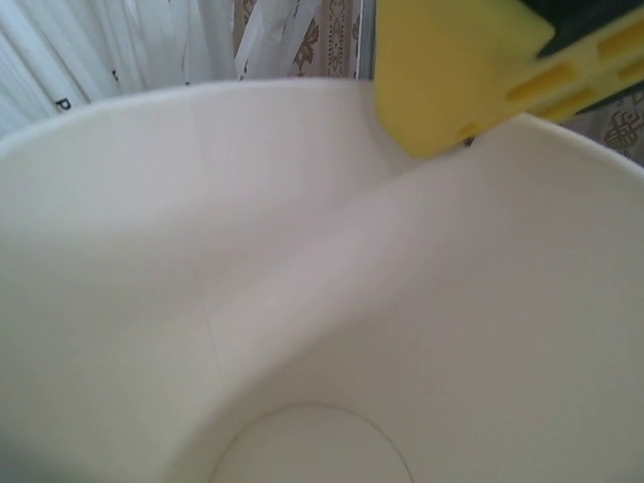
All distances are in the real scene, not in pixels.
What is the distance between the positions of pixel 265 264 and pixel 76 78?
96mm

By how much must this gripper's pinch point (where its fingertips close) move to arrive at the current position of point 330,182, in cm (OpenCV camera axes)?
(-0.1, -4.9, 0.1)

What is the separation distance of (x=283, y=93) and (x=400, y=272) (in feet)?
0.17

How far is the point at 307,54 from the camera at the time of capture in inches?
19.30

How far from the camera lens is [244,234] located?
96 millimetres

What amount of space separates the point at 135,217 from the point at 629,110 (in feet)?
1.74

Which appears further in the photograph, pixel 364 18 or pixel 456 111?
pixel 364 18

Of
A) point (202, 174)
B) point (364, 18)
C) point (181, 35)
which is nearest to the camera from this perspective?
point (202, 174)

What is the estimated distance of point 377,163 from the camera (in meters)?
0.09

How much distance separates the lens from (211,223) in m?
0.09

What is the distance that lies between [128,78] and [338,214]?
0.09 m

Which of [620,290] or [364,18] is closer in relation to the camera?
[620,290]

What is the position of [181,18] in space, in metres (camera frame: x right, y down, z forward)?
(-0.045, -0.070, 0.122)

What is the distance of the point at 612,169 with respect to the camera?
65mm

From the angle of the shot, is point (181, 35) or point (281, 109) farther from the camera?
point (181, 35)

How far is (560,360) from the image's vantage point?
7.9 centimetres

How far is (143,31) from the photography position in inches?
4.70

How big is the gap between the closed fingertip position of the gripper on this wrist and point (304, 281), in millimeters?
28

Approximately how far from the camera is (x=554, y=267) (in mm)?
77

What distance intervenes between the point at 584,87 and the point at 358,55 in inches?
22.05

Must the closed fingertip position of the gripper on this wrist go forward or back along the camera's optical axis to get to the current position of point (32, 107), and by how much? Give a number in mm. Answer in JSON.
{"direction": "forward", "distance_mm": 25}

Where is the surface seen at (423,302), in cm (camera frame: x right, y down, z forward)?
(2.5, 1.6, 10.1)

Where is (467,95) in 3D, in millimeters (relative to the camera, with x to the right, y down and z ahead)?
(22, -23, 60)

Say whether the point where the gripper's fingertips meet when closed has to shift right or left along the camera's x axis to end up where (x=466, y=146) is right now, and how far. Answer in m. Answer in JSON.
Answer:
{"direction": "right", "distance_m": 0.028}

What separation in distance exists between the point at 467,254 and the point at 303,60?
1.524ft

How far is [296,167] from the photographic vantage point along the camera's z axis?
0.303 feet

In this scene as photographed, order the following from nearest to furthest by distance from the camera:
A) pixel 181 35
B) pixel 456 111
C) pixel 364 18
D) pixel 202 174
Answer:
1. pixel 456 111
2. pixel 202 174
3. pixel 181 35
4. pixel 364 18
